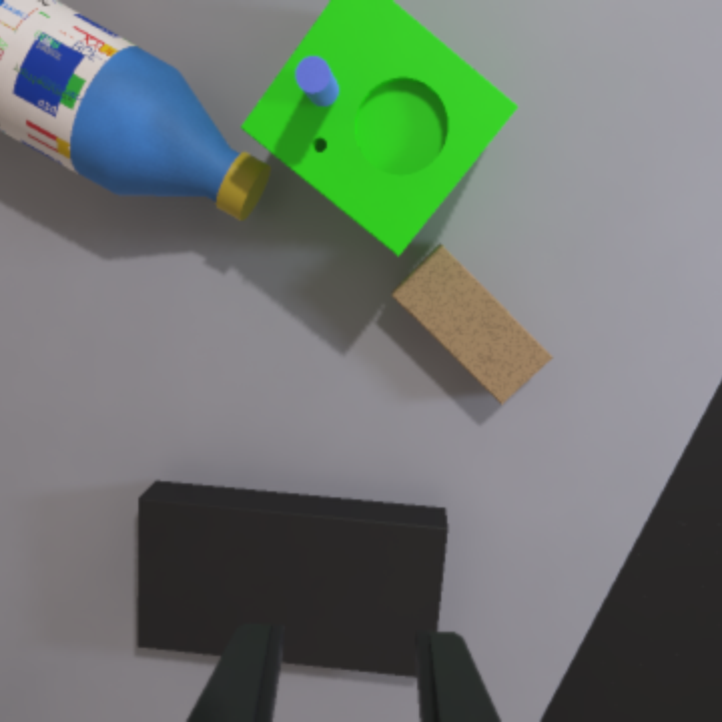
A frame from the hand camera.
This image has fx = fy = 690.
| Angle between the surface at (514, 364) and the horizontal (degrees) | 0 |
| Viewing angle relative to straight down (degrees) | 12 |
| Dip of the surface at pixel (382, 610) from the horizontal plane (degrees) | 0 |
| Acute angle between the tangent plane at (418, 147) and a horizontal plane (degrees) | 0 |
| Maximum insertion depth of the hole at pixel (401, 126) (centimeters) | 0.6 |
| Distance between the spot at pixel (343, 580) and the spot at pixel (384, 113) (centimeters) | 24.2 |
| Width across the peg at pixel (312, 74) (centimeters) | 1.3 |
